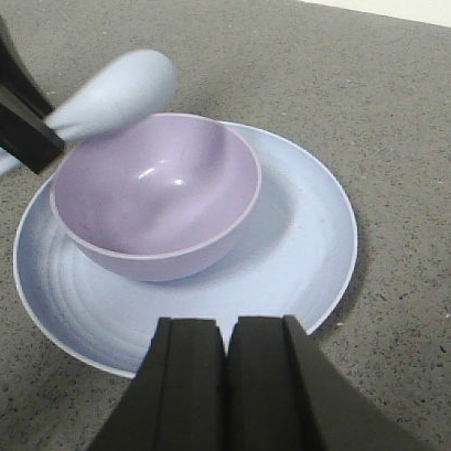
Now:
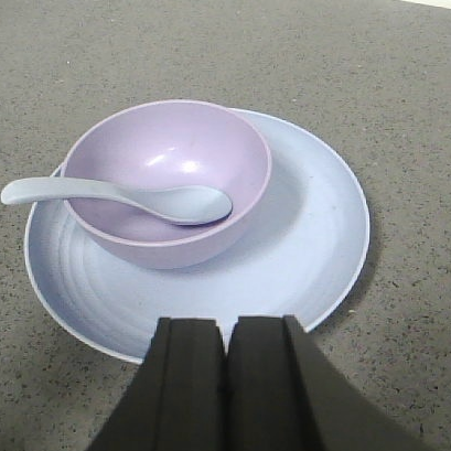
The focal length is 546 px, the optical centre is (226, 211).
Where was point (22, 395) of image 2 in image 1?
[9, 408]
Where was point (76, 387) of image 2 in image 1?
[64, 401]
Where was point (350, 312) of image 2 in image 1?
[338, 325]
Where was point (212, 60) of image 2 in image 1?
[203, 73]
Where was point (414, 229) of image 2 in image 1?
[401, 243]
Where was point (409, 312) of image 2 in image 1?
[396, 325]
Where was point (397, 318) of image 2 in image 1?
[385, 331]
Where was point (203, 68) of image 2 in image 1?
[194, 82]
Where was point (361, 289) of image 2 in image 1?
[349, 302]
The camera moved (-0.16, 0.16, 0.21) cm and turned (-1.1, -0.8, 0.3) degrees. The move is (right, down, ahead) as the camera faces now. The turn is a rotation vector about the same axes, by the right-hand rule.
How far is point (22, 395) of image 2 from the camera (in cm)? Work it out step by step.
Same point in image 1: (9, 408)
Lens distortion: small
Without the rotation = (9, 408) rotated by (1.1, 0.8, -0.3) degrees = (20, 396)
Disparity in x = 20 - 22 = -2 px, too small to triangulate
Estimated depth ~ 30.8 cm
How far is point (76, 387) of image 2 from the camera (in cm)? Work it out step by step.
Same point in image 1: (64, 401)
Lens distortion: small
Without the rotation = (64, 401) rotated by (1.1, 0.8, -0.3) degrees = (74, 389)
Disparity in x = 74 - 76 = -2 px, too small to triangulate
Estimated depth ~ 31.0 cm
